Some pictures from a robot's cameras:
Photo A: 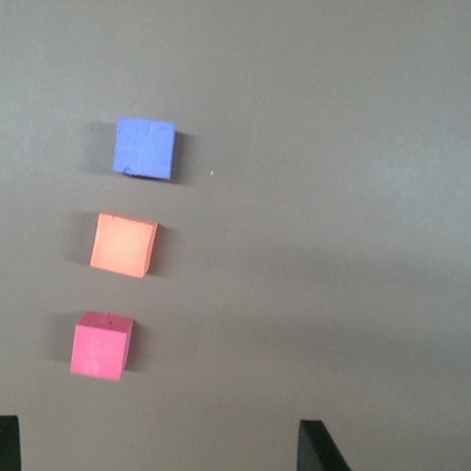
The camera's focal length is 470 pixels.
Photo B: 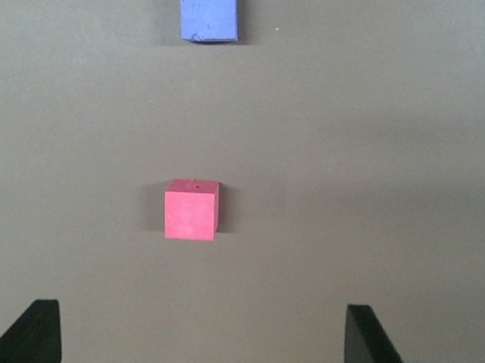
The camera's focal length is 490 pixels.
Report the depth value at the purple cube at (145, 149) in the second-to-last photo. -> 51.4 cm.
